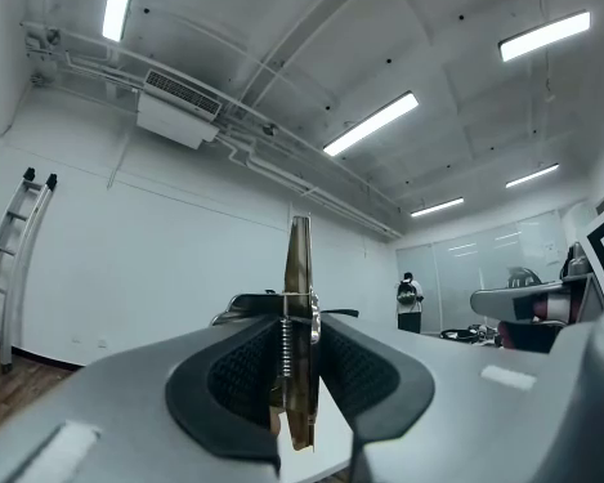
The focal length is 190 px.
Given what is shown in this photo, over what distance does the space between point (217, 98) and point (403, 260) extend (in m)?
1.594

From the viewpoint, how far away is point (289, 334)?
3.82 inches

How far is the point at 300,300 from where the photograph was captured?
100 mm

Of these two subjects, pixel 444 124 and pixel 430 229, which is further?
pixel 430 229

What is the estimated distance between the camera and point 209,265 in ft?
1.837

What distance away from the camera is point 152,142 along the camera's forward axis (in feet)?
1.455

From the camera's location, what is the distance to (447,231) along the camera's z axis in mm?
1277

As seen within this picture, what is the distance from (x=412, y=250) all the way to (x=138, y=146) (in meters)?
1.732

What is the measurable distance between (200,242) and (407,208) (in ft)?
4.310

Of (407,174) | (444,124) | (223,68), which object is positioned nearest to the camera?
(223,68)

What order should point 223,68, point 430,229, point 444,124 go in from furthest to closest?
point 430,229
point 444,124
point 223,68

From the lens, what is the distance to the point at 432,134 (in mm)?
664

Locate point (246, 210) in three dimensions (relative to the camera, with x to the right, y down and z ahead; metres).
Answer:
(-0.198, -0.110, 0.670)

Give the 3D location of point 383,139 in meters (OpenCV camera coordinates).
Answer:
(0.344, -0.420, 0.719)

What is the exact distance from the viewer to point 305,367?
0.300ft

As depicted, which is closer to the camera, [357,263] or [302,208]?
[302,208]

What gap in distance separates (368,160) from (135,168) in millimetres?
917

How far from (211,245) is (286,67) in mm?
554

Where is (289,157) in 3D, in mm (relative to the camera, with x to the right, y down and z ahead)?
(-48, -324, 708)

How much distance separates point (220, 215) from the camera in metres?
0.601

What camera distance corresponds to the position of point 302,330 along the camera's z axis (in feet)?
0.318

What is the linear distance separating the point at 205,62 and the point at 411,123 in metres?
0.730

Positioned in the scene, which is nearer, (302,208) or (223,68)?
(223,68)
